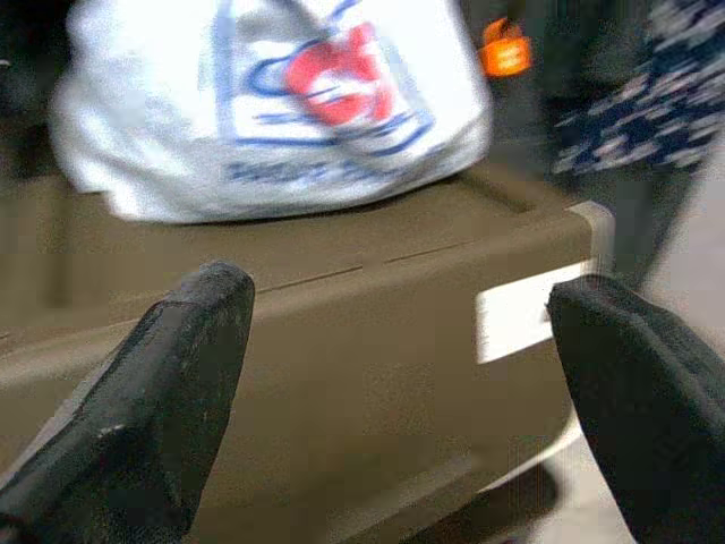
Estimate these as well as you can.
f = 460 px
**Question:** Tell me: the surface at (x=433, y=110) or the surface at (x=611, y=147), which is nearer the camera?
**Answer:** The surface at (x=433, y=110).

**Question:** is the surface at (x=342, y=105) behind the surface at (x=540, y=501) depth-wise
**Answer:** No.

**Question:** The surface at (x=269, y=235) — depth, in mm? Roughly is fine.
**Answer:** Approx. 316 millimetres.

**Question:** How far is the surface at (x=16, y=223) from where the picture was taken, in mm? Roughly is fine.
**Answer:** Approx. 291 millimetres.

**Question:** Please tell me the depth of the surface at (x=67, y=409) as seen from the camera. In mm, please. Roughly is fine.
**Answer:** Approx. 58 millimetres.

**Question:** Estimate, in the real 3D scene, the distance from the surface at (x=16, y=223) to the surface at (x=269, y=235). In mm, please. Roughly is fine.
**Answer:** Approx. 158 millimetres.

